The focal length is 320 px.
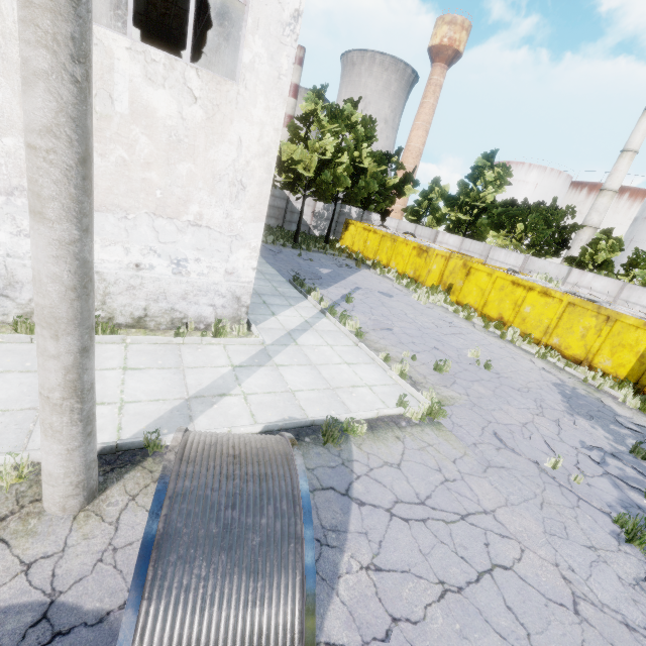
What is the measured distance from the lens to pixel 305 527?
1866mm

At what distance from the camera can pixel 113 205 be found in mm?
6266

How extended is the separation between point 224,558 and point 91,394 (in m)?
2.41

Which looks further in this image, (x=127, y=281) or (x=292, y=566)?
(x=127, y=281)

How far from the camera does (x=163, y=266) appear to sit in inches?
281

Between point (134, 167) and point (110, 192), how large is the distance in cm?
67

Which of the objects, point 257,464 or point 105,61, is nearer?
point 257,464

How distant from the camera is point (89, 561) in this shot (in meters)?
3.17

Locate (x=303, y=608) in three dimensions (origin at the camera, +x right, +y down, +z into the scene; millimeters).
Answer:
(-102, 1473, 1669)

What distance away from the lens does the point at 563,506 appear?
5.60 meters

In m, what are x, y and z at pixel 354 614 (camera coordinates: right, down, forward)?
(0.33, 3.00, 3.33)

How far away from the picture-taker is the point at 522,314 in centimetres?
1588

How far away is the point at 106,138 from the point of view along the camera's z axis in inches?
229

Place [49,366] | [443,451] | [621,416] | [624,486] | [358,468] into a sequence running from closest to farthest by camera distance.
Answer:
[49,366] → [358,468] → [443,451] → [624,486] → [621,416]

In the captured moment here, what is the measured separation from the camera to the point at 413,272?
2227 cm

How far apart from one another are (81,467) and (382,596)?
11.5 ft

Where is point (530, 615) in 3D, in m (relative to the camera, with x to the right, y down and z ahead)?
(2.42, 3.40, 3.76)

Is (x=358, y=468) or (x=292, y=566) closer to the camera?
(x=292, y=566)

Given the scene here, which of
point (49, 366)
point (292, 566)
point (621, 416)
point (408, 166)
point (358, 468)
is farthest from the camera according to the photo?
point (408, 166)

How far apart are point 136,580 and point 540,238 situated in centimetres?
2892

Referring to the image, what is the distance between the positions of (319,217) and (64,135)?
32029mm

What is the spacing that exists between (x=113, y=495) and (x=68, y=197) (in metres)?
3.34

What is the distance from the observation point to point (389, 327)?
38.2 feet
